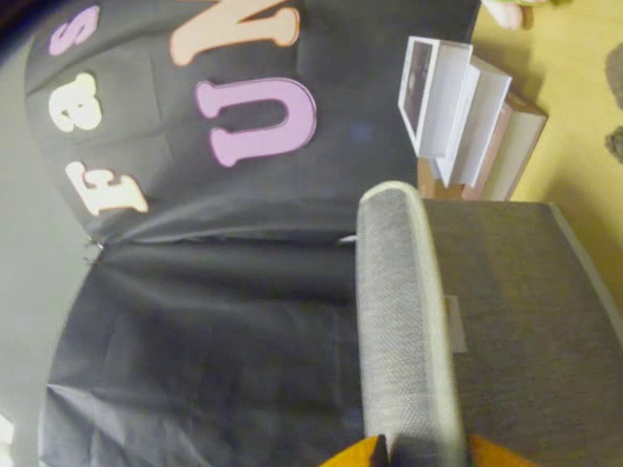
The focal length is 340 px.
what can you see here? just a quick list letters, black sheet, grey boxy thing, stack of books
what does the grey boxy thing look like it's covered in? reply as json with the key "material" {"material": "woven fabric"}
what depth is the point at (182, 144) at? 37.9 in.
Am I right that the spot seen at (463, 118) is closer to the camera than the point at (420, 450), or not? No.
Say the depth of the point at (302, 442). 26.0 in.
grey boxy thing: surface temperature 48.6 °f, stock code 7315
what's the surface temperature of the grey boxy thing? the grey boxy thing's surface temperature is 48.6 °f.
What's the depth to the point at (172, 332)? 38.5 in.
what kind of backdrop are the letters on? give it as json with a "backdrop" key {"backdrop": "black sheet"}
